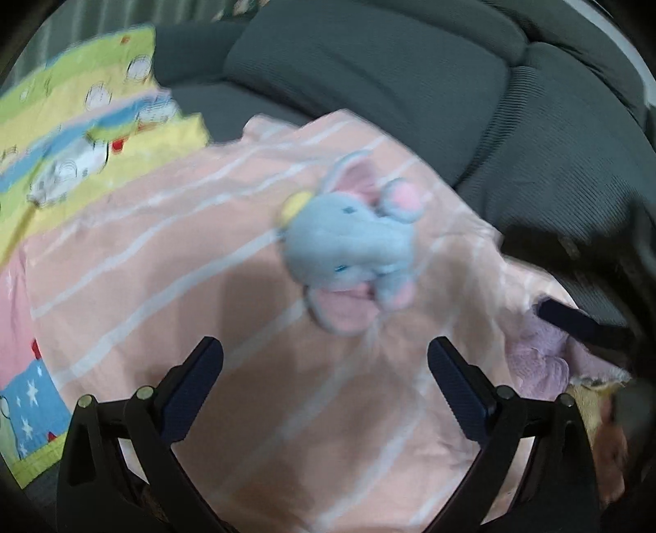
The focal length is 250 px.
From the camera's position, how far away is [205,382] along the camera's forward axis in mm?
86

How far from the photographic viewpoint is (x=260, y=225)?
0.214m

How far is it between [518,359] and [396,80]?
43.1 centimetres

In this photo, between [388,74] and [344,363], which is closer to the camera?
[344,363]

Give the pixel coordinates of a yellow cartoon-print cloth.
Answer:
(94,123)

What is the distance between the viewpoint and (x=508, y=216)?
330 mm

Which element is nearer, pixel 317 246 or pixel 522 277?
pixel 317 246

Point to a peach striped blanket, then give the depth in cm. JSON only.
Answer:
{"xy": [184, 287], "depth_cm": 16.1}

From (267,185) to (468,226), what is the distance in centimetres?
29.3

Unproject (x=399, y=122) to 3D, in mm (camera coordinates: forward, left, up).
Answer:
(344, -115, 235)

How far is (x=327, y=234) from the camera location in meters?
0.168

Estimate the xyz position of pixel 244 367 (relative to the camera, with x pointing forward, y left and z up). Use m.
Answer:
(0.143, 0.052, -0.062)

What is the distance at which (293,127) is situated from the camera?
0.331 m

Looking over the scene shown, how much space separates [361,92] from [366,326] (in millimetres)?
377

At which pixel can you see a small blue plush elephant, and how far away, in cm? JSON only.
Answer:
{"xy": [352, 242], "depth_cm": 16.4}

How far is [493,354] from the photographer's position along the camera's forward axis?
0.197 meters

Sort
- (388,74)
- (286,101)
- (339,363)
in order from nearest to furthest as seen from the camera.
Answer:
(339,363) → (388,74) → (286,101)

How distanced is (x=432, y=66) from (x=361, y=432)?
49.6 cm

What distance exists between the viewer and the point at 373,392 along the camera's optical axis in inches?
6.01

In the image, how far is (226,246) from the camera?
0.192 meters

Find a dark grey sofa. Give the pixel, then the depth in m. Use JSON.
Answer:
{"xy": [369, 74], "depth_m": 0.332}
